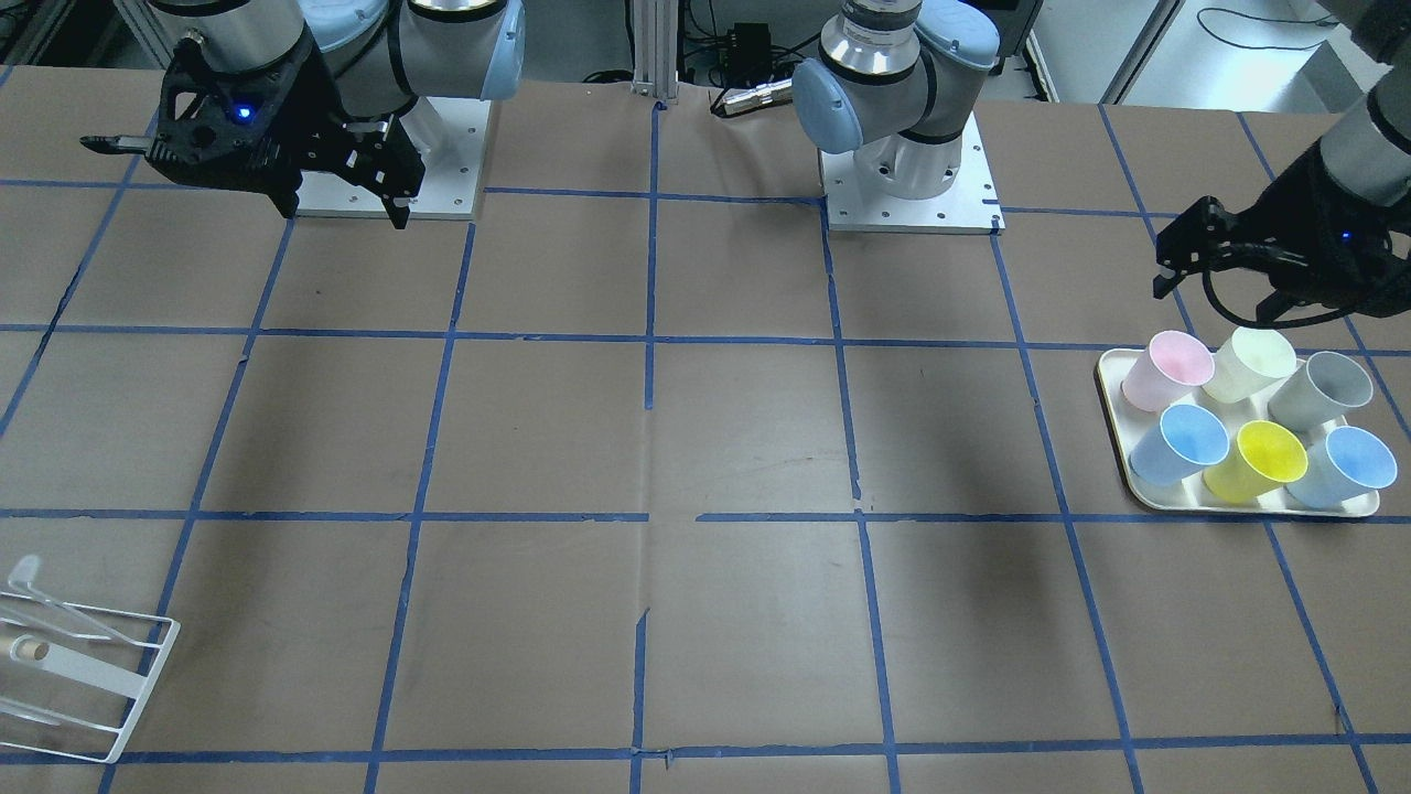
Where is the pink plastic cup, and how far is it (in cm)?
(1173, 361), 93.6 cm
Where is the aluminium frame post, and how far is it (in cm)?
(654, 22), 108.9 cm
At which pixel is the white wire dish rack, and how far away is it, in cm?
(40, 655), 59.7 cm
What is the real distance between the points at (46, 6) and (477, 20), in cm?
236.7
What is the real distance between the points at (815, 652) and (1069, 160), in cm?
84.9
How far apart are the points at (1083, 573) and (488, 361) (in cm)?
72.8
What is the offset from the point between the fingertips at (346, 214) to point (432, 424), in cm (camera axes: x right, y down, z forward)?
-2.6, 17.9, 26.8
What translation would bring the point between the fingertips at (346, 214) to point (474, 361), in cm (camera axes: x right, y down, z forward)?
1.0, 10.3, 31.2
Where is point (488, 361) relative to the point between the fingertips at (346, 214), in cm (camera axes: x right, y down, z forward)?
2.7, 10.3, 31.5
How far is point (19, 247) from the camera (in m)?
0.991
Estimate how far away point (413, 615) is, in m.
0.789
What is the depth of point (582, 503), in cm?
85.8
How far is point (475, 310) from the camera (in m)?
0.982
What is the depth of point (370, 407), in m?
0.907
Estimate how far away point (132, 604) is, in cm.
77.7
